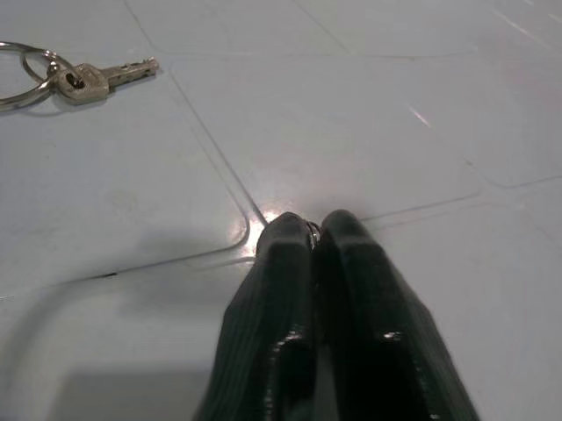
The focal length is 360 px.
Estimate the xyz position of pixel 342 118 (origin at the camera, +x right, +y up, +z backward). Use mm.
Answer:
(31, 43, -174)

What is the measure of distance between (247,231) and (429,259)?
69mm

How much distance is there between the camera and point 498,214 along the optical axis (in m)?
0.156

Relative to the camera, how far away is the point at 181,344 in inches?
3.74

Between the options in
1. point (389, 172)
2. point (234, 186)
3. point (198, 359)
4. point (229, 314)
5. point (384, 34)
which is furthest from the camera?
point (384, 34)

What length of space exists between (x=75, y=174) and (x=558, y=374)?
0.170m

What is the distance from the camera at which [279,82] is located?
0.182 meters

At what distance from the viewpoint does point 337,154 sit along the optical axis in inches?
6.15

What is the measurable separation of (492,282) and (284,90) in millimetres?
125

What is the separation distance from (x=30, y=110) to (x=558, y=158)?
0.255 meters

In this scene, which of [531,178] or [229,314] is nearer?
[229,314]

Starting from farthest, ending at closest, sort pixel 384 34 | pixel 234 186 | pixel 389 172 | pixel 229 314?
pixel 384 34 → pixel 389 172 → pixel 234 186 → pixel 229 314

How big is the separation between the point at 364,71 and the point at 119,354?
0.188 meters

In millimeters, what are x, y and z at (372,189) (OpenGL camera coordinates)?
(39, 7, -147)

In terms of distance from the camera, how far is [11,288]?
0.310ft

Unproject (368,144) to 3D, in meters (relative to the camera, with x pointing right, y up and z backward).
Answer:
(0.041, 0.029, -0.166)

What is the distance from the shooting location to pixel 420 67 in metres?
0.226

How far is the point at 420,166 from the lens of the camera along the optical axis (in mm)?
164

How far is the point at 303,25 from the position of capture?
0.225 metres

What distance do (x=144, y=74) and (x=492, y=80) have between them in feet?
0.720

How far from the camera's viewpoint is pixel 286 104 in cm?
17.1

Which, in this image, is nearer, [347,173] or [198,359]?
[198,359]
